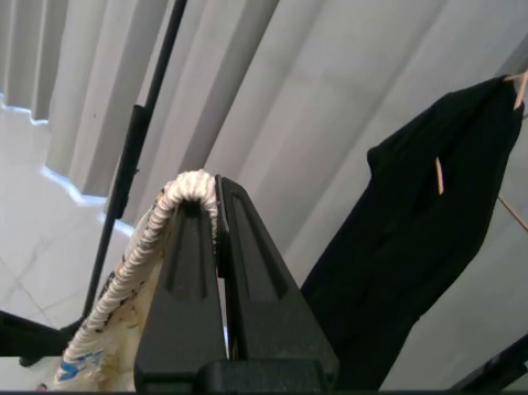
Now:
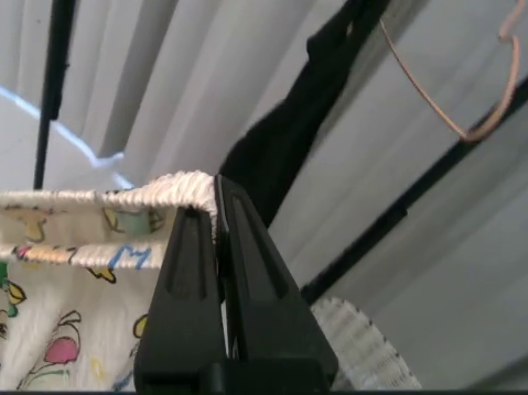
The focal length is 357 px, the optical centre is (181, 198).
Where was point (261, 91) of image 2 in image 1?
[322, 191]
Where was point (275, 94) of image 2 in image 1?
[336, 194]
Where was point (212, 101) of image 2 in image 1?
[269, 197]
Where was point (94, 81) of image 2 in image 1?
[152, 171]
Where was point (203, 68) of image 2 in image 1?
[261, 165]
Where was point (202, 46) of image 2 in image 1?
[261, 145]
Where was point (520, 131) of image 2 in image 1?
out of view
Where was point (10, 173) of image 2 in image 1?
[67, 258]
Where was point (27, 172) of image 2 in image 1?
[82, 257]
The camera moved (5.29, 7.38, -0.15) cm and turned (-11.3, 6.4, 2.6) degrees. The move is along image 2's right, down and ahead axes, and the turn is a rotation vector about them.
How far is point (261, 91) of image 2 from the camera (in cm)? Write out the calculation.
Match in image 1: (322, 191)
Lens distortion: small
With the camera's turn undone = (322, 191) rotated by (11.3, -6.4, -2.6) degrees = (278, 115)
Shift in y = 115 - 91 = 24 px
Pixels from centre = 115 - 198 = -83 px
Depth = (focal length * move down - pixels from centre * move ahead) / shift = (357 * 7.38 - (-83) * (-0.15)) / 24 = (2634.66 - 12.45) / 24 = 2622.21 / 24 = 109.3 cm
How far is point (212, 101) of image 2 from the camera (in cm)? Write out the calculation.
Match in image 1: (269, 197)
Lens distortion: small
With the camera's turn undone = (269, 197) rotated by (11.3, -6.4, -2.6) degrees = (227, 123)
Shift in y = 123 - 101 = 22 px
Pixels from centre = 123 - 198 = -75 px
Depth = (focal length * move down - pixels from centre * move ahead) / shift = (357 * 7.38 - (-75) * (-0.15)) / 22 = (2634.66 - 11.25) / 22 = 2623.41 / 22 = 119.2 cm
